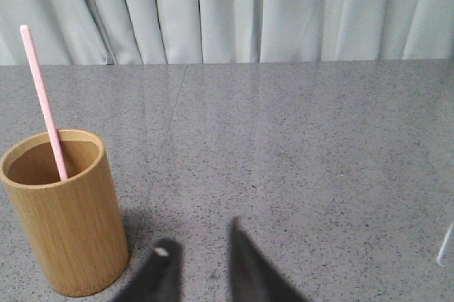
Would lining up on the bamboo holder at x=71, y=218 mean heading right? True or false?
False.
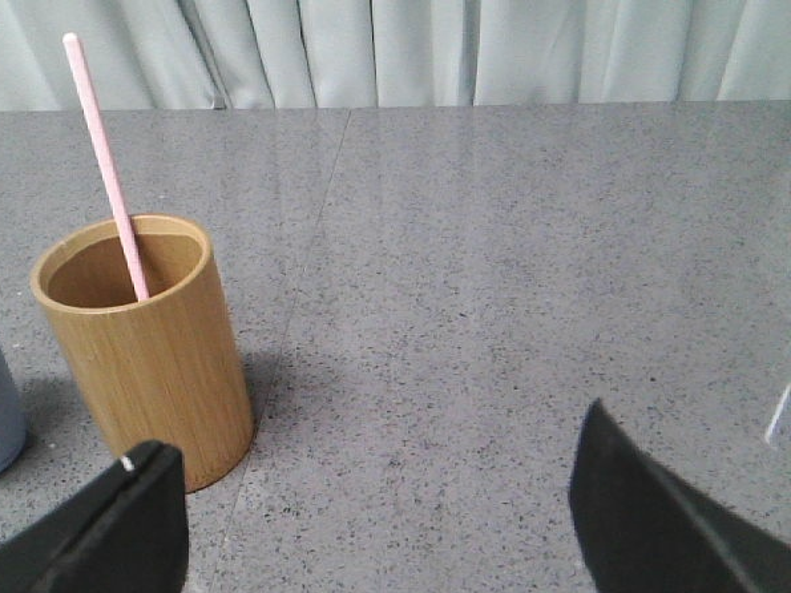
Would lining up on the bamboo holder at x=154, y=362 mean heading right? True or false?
False.
